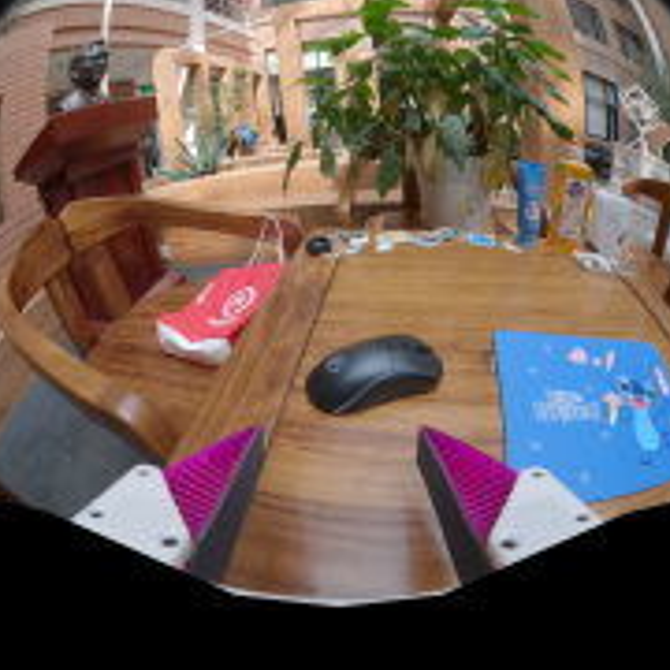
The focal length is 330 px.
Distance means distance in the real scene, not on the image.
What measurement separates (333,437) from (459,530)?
17.4cm

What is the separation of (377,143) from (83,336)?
1037mm

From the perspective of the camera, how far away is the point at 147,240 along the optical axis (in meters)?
1.443

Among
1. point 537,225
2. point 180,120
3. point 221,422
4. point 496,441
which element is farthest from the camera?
point 180,120

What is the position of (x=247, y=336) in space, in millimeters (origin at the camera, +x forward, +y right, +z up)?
(368, -101, -3)

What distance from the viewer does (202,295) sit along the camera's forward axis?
2.466 ft

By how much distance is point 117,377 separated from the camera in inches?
22.62

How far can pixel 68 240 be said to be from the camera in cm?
60.2

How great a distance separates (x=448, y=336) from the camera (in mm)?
338

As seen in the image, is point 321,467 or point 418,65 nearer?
point 321,467

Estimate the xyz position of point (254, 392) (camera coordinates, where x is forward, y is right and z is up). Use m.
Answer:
(0.295, -0.074, -0.054)

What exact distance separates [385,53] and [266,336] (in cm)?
88.8

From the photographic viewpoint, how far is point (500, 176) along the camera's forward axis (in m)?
0.786

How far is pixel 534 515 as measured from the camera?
71 mm

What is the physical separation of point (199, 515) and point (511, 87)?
0.978 meters

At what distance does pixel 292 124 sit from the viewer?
4033mm

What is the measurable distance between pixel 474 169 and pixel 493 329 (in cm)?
70.6

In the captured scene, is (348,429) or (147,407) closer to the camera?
(348,429)

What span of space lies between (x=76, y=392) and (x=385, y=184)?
85.8 centimetres

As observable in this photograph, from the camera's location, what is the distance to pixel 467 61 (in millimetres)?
661

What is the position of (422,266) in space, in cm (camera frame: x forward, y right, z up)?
(46.9, 13.1, 10.2)

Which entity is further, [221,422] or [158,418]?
[158,418]

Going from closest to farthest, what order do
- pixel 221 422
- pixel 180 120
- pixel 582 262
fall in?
pixel 221 422 < pixel 582 262 < pixel 180 120
